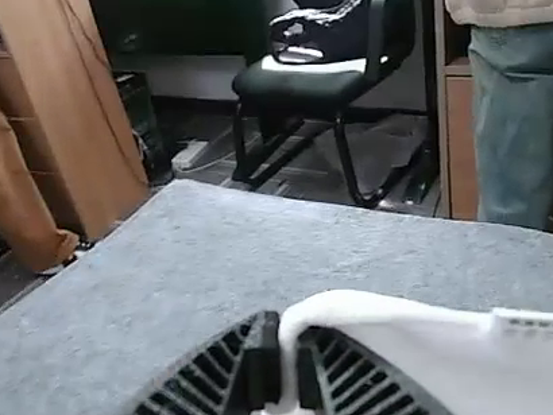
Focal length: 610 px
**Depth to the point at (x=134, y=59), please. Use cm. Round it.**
About 262 centimeters.

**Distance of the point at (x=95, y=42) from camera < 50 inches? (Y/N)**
N.

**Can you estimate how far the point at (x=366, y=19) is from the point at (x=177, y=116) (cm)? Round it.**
About 122 centimeters.

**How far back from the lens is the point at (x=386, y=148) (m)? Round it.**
About 2.22 meters.

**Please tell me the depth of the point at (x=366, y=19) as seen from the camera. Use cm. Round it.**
About 181 centimeters.

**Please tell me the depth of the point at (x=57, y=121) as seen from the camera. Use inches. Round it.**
About 72 inches.

